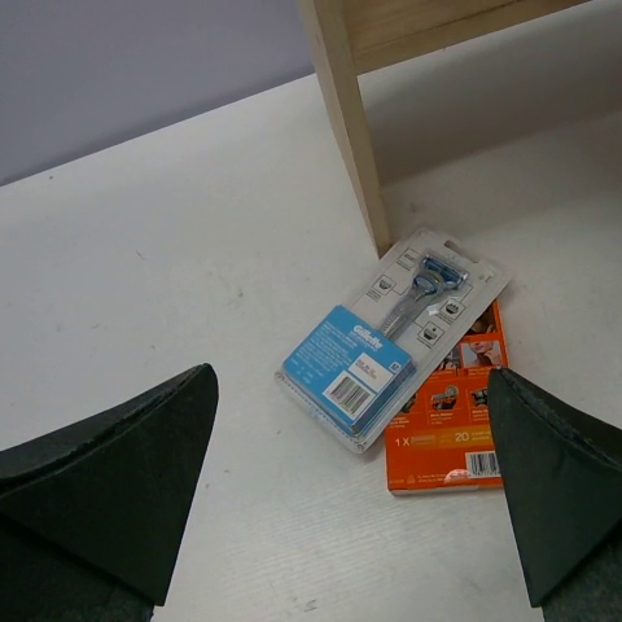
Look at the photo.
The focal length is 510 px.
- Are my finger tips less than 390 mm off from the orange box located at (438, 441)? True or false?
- true
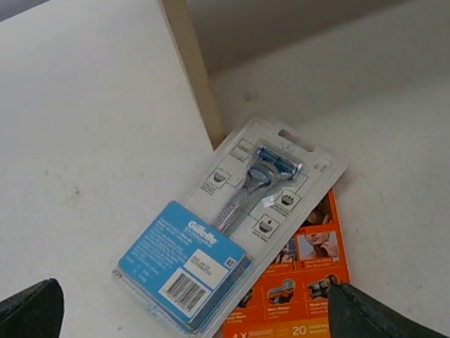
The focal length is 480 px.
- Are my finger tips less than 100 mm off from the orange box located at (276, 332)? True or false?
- false
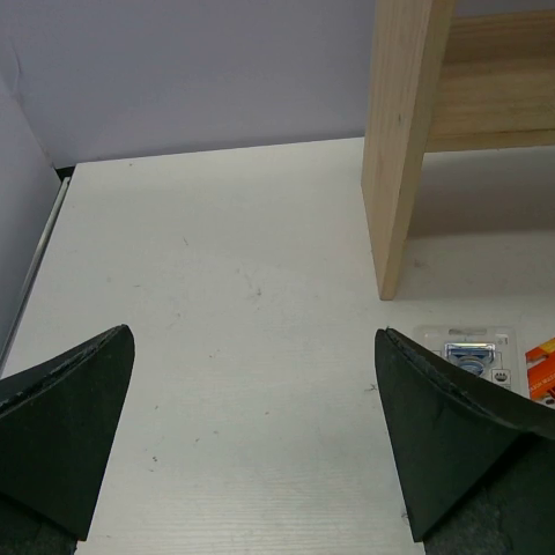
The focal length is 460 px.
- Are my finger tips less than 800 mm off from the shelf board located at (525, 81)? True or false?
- true
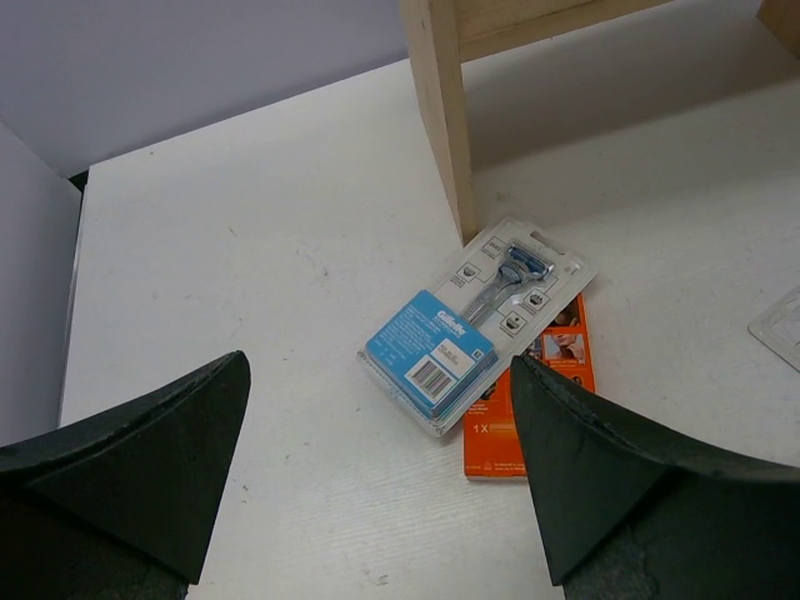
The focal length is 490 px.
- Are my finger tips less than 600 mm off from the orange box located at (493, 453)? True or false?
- true
